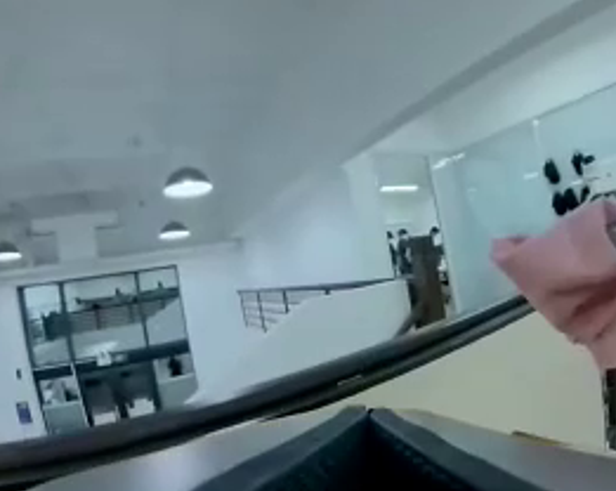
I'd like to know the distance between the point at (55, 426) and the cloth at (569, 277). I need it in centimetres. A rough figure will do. ~737 centimetres
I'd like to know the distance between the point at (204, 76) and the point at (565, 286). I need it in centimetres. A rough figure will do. ~427 centimetres
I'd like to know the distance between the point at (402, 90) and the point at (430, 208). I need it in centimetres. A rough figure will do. ~225 centimetres
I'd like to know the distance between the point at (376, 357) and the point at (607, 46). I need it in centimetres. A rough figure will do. ~380 centimetres
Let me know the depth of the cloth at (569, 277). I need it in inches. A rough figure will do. ~6 inches
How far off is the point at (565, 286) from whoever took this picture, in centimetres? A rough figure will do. ~16 centimetres
